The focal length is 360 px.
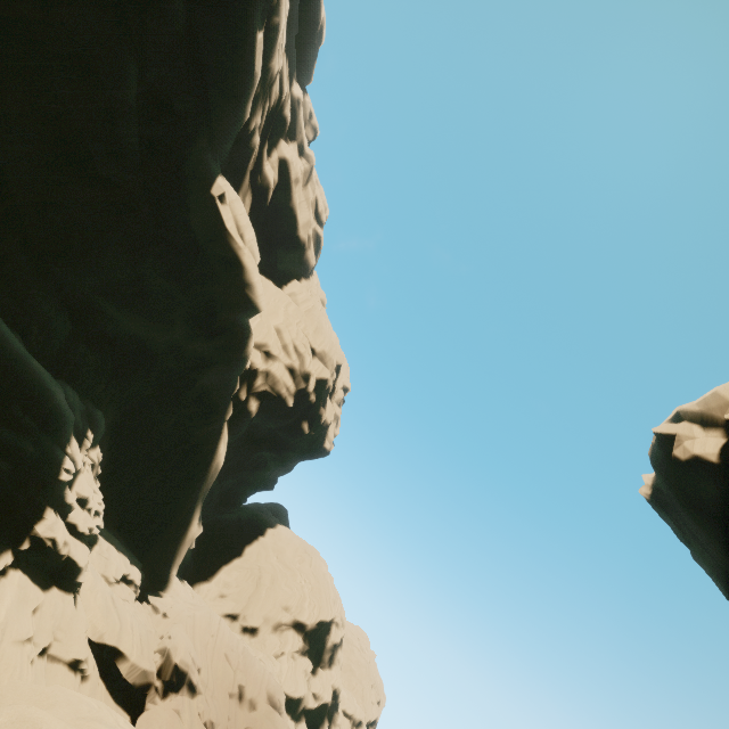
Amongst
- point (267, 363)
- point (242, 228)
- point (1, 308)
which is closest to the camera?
point (1, 308)

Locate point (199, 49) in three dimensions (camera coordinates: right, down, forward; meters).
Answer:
(-7.91, -15.13, 17.52)

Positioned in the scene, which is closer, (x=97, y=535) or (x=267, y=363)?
(x=97, y=535)

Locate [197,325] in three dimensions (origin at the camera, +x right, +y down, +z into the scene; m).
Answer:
(-9.74, -2.29, 21.28)

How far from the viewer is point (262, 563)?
33656 millimetres

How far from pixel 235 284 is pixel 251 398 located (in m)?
11.4

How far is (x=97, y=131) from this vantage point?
13.9 m

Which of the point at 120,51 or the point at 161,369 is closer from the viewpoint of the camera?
the point at 120,51

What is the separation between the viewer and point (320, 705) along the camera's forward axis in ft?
113

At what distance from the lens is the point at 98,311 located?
18.4 metres

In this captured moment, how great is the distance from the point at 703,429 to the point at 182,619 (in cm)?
2504

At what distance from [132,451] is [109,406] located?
370 centimetres

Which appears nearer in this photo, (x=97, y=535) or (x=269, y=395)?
(x=97, y=535)

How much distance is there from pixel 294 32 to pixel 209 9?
27.5m

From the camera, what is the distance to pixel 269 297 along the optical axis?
120 feet

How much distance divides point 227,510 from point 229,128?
3597 centimetres

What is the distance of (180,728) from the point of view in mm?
15266

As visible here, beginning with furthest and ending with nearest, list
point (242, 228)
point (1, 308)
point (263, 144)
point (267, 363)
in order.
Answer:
point (263, 144)
point (267, 363)
point (242, 228)
point (1, 308)

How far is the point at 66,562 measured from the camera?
41.3ft

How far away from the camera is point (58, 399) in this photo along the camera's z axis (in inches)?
476

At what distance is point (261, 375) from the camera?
102 feet

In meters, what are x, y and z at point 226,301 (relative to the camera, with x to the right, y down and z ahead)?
(-8.48, -3.87, 22.33)

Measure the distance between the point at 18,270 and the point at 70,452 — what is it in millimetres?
6922
